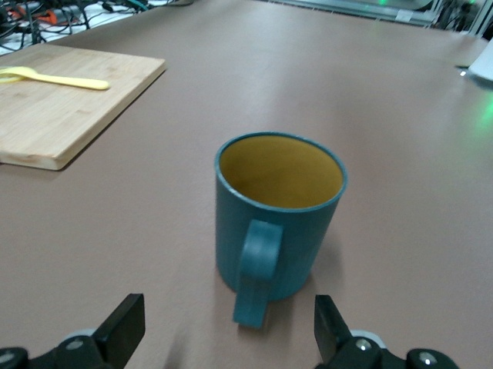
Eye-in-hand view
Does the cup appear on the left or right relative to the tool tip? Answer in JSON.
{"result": "right"}
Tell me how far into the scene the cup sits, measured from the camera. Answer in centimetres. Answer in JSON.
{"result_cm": 15.0}
